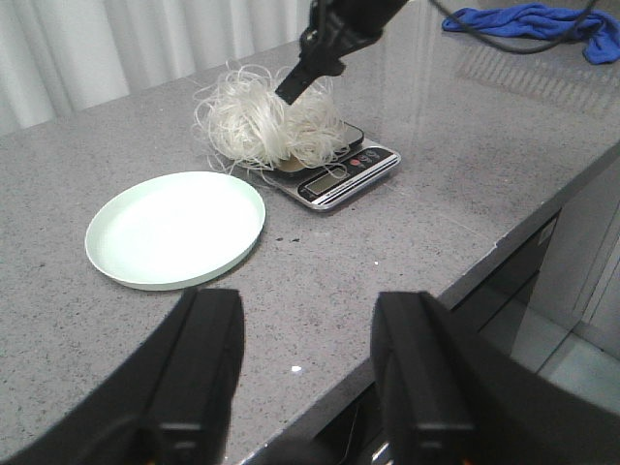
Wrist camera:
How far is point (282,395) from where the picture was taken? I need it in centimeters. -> 36.0 centimeters
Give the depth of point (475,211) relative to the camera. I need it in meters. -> 0.523 meters
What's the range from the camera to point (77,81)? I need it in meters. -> 0.776 meters
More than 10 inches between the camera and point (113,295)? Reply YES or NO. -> YES
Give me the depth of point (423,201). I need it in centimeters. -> 54.2 centimeters
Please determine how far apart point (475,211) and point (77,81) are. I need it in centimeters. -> 64.7 centimeters
